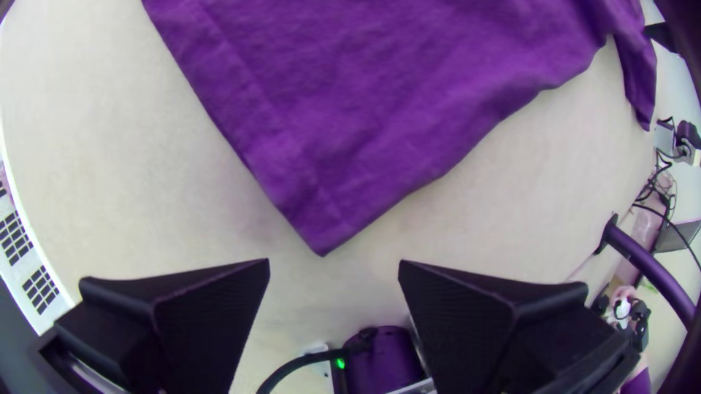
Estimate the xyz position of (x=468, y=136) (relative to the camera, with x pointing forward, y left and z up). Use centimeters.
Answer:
(10.8, -6.7, 3.2)

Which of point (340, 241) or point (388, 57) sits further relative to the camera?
point (340, 241)

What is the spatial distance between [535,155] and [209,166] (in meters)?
0.196

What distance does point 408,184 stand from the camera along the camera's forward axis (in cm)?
11.6

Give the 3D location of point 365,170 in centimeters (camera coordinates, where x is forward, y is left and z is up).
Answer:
(11.4, -1.5, 1.4)

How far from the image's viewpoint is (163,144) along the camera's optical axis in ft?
0.334

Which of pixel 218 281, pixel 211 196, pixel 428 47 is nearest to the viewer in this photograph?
pixel 218 281

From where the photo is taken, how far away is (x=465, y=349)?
0.191 ft

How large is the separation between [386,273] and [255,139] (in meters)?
0.106

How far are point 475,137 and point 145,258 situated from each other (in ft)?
0.671

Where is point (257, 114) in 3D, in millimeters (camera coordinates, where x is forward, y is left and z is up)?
(101, 33, 38)

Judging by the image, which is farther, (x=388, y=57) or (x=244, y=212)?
(x=244, y=212)

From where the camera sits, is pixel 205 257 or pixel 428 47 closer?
pixel 428 47

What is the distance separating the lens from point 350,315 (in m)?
0.158

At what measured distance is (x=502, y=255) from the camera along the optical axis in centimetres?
15.6

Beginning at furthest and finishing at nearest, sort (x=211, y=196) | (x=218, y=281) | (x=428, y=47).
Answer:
(x=211, y=196), (x=428, y=47), (x=218, y=281)

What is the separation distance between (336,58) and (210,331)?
0.366 ft

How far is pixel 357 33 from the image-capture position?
9.0 cm

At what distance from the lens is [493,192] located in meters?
0.132

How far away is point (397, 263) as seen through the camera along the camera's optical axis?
5.67 inches

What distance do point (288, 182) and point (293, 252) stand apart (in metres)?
0.042

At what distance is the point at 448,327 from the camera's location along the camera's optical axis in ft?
0.225
